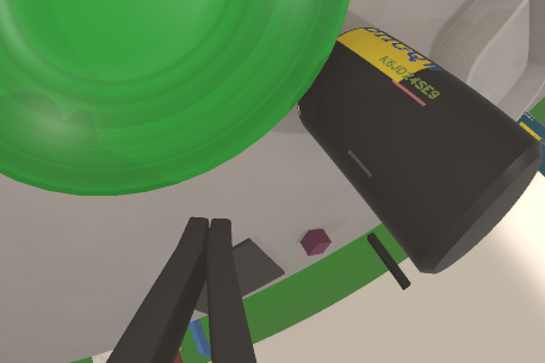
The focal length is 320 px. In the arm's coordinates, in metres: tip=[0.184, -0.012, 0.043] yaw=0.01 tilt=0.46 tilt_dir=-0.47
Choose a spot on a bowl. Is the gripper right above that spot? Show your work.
Bowl: pixel (117, 7)
Where the gripper would land: (182, 153)
Gap right in the image ≈ -0.016 m
Gap up in the image ≈ 0.081 m
Image right, in the arm's axes = (cos(yaw), sin(yaw)) = (cos(0.01), sin(0.01)) = (1.000, 0.010)
Image up, in the arm's axes = (-sin(yaw), cos(yaw)) = (-0.010, 1.000)
Move = gap right · image right + gap up · image up = -0.016 · (1.000, 0.010) + 0.081 · (-0.010, 1.000) = (-0.017, 0.081) m
Goal = tip + move = (0.184, -0.012) + (-0.017, 0.081) = (0.167, 0.069) m
Distance to move = √((-0.017)² + 0.081²) = 0.083 m
Lined up (within 0.02 m)? 0.083 ≥ 0.02, so no
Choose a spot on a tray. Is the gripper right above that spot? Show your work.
Tray: pixel (516, 48)
Where the gripper would land: (182, 153)
Gap right in the image ≈ 0.324 m
Gap up in the image ≈ 0.035 m
Image right, in the arm's axes = (cos(yaw), sin(yaw)) = (cos(0.01), sin(0.01)) = (1.000, 0.010)
Image up, in the arm's axes = (-sin(yaw), cos(yaw)) = (-0.010, 1.000)
Move = gap right · image right + gap up · image up = 0.324 · (1.000, 0.010) + 0.035 · (-0.010, 1.000) = (0.324, 0.038) m
Goal = tip + move = (0.184, -0.012) + (0.324, 0.038) = (0.508, 0.026) m
Distance to move = √(0.324² + 0.038²) = 0.326 m
Lined up (within 0.02 m)? 0.326 ≥ 0.02, so no
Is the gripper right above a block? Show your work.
Block: pixel (315, 241)
Where the gripper would land: (182, 153)
Gap right in the image ≈ 0.093 m
Gap up in the image ≈ -0.123 m
Image right, in the arm's axes = (cos(yaw), sin(yaw)) = (cos(0.01), sin(0.01)) = (1.000, 0.010)
Image up, in the arm's axes = (-sin(yaw), cos(yaw)) = (-0.010, 1.000)
Move = gap right · image right + gap up · image up = 0.093 · (1.000, 0.010) + (-0.123) · (-0.010, 1.000) = (0.094, -0.122) m
Goal = tip + move = (0.184, -0.012) + (0.094, -0.122) = (0.278, -0.134) m
Distance to move = √(0.094² + (-0.122)²) = 0.154 m
Lined up (within 0.02 m)? 0.154 ≥ 0.02, so no
